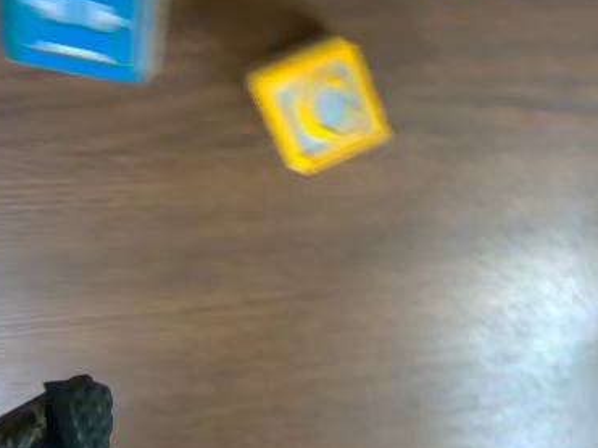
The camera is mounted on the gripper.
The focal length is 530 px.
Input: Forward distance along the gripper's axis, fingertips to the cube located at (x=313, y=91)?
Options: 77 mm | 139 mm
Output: 77 mm
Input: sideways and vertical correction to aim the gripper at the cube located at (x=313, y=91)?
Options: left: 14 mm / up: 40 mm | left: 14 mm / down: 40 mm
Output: left: 14 mm / up: 40 mm
